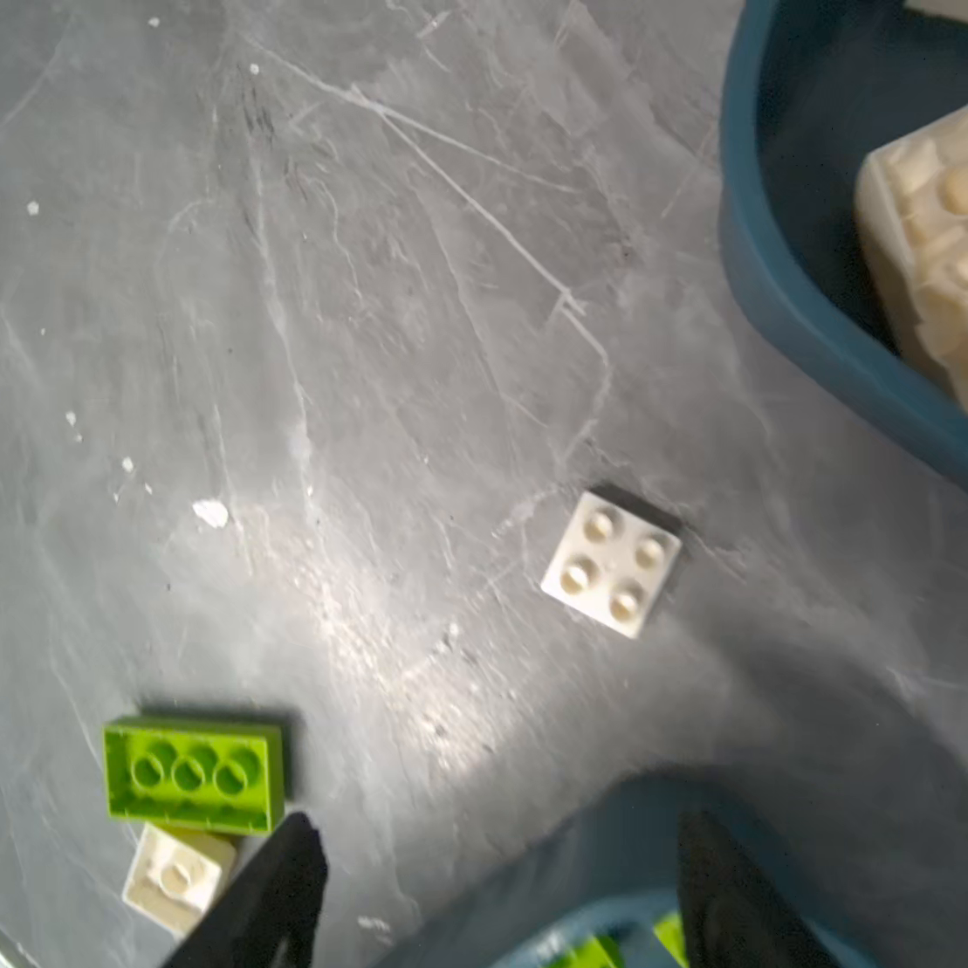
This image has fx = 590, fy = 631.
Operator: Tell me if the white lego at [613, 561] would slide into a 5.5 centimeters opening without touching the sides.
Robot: yes
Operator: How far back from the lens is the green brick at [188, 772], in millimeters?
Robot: 206 millimeters
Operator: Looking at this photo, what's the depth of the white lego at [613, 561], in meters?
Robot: 0.173 meters
